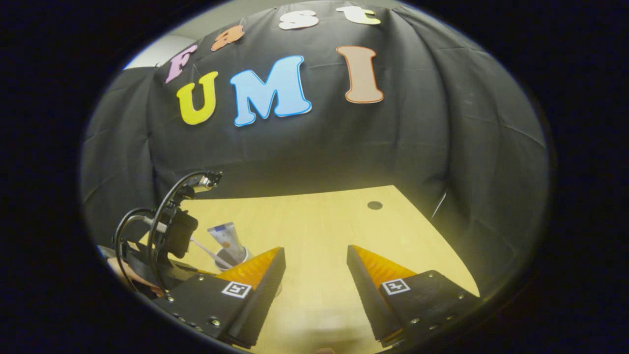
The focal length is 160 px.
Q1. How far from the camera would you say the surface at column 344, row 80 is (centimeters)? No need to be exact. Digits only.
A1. 46

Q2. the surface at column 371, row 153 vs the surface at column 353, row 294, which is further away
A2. surface at column 371, row 153

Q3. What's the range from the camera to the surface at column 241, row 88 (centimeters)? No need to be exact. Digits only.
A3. 53

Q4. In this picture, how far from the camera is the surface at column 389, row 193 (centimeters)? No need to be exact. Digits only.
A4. 60

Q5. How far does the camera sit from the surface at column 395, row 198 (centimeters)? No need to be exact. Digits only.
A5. 56

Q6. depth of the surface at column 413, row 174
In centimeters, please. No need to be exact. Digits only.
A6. 57

